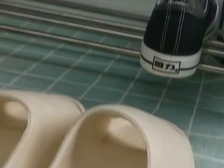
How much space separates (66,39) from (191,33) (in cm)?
30.6

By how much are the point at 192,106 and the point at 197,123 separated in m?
0.044

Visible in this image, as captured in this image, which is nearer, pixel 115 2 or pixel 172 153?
pixel 172 153

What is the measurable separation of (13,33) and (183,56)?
0.385 meters

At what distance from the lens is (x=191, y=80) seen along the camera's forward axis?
25.04 inches

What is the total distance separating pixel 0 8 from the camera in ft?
2.452

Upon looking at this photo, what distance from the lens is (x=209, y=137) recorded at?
499 mm

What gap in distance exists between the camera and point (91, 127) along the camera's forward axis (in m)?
0.400

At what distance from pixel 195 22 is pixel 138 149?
0.495 feet

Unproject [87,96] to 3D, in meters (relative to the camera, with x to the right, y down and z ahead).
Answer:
(-0.031, 0.016, 0.583)

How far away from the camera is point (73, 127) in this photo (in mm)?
370

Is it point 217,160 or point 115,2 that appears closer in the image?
point 217,160

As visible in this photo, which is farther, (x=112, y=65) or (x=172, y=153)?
(x=112, y=65)

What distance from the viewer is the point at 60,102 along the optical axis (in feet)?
1.408

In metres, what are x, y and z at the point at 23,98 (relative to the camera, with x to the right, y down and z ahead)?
(-0.076, 0.012, 0.399)

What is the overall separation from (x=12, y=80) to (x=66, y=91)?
76 millimetres

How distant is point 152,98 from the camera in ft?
1.908

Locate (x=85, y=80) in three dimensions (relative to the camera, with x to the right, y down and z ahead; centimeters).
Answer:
(-3.7, -0.5, 62.5)

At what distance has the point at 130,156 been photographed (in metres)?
0.427

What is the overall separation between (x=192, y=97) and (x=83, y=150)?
0.233 meters

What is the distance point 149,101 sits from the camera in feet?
1.880
